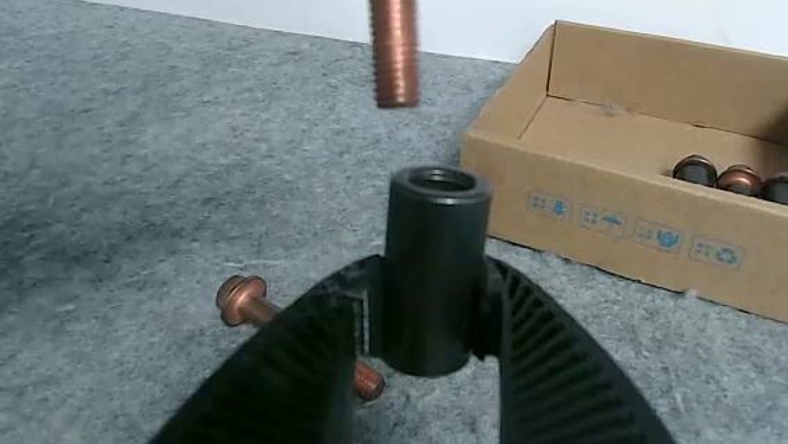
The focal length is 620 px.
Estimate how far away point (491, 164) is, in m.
0.269
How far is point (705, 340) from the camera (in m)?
0.242
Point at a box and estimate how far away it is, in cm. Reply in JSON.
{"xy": [778, 265], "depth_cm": 23.7}
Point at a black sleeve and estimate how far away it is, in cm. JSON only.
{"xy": [435, 265], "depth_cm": 11.0}
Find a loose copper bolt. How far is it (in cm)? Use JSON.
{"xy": [245, 299], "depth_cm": 24.2}
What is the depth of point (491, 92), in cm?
41.7
